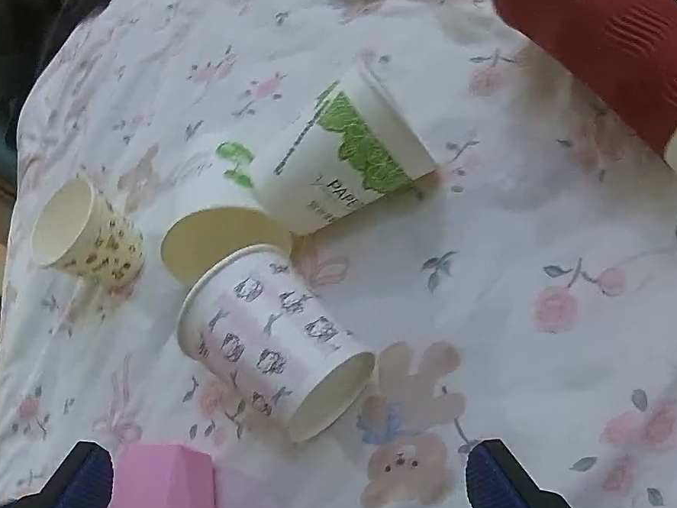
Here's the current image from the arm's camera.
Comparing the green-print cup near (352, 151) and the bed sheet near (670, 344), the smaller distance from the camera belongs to the bed sheet.
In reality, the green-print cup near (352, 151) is 0.054 meters wide.
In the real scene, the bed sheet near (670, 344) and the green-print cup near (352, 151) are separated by 0.163 meters, point to point.
